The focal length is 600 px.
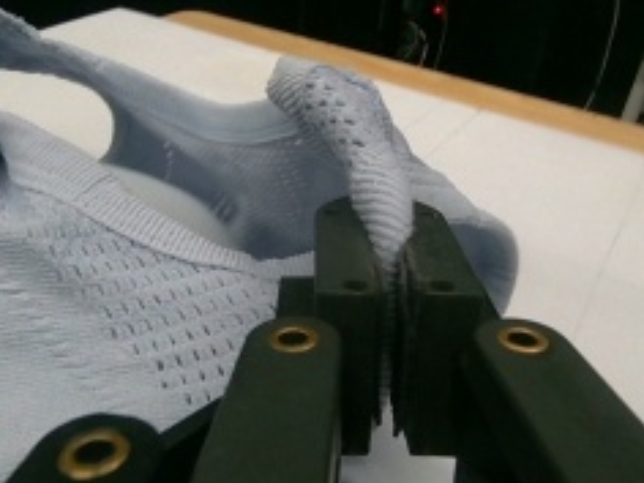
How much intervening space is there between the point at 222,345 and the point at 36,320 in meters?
0.042

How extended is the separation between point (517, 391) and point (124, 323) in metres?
0.092

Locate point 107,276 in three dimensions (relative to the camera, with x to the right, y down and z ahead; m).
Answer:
(-0.049, 0.008, 0.136)

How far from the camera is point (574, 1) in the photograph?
1.476 metres

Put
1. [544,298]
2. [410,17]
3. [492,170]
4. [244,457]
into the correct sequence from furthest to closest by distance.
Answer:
[410,17] > [492,170] > [544,298] > [244,457]

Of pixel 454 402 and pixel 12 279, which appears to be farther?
pixel 12 279

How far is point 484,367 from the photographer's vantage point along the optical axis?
0.068 meters

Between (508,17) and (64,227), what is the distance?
1702mm

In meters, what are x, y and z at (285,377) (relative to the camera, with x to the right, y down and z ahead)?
(-0.004, 0.015, 0.065)

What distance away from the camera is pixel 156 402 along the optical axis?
116mm

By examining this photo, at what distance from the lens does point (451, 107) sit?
1.429 feet

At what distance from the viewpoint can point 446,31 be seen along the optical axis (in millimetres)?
1899

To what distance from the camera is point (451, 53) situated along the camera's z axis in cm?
189.6

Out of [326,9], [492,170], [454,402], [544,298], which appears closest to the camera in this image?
[454,402]

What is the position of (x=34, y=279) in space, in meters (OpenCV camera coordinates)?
(-0.066, 0.009, 0.136)

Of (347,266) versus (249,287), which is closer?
(347,266)

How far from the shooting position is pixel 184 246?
138 millimetres

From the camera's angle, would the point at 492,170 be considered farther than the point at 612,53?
No

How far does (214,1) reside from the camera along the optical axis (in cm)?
155.3

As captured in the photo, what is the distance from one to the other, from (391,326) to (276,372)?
32mm

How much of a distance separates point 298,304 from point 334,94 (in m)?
0.051

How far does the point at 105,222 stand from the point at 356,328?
0.087 m

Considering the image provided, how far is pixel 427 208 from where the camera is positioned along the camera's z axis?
11.1 cm
